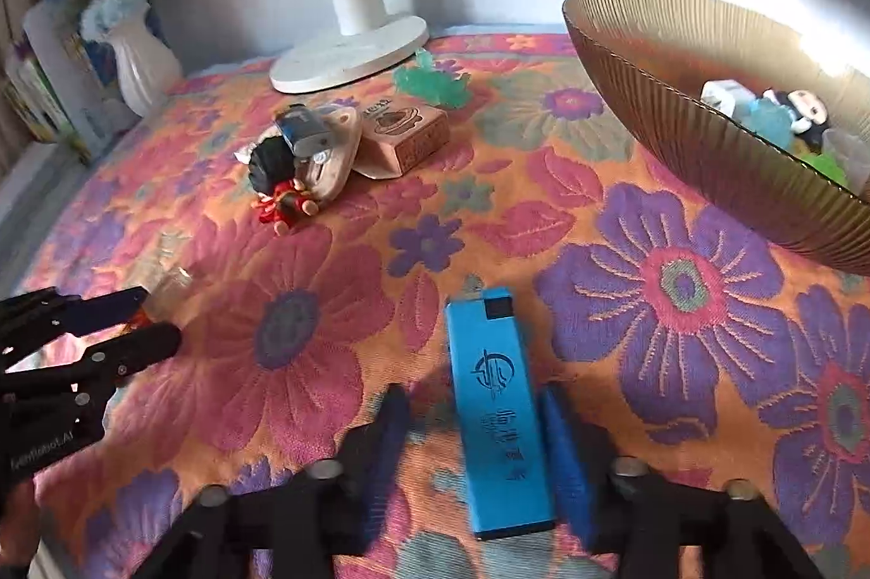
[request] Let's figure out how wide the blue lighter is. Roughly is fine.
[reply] approximately 0.02 meters
